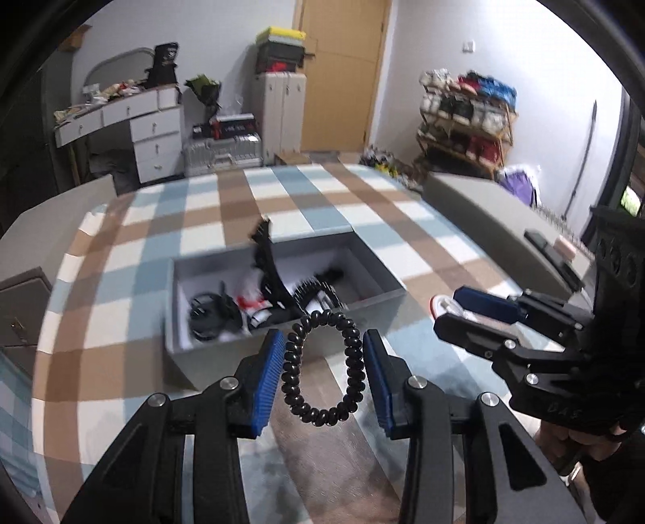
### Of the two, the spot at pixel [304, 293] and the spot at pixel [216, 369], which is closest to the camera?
The spot at pixel [216, 369].

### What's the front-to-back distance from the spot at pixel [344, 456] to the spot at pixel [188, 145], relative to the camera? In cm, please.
95.9 centimeters.

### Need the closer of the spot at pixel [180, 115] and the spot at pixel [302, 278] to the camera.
The spot at pixel [302, 278].

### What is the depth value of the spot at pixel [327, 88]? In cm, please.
175.1 centimeters.

